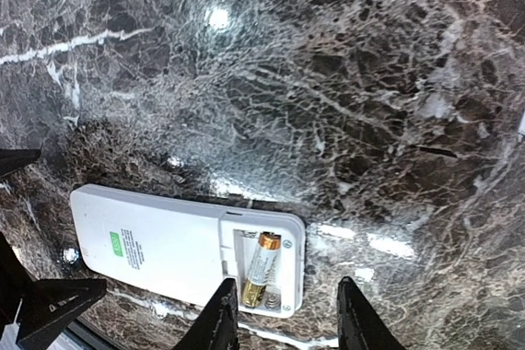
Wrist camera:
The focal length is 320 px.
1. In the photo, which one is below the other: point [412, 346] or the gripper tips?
point [412, 346]
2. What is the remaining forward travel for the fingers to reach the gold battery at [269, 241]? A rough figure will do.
roughly 3 cm
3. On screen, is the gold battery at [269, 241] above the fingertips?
yes
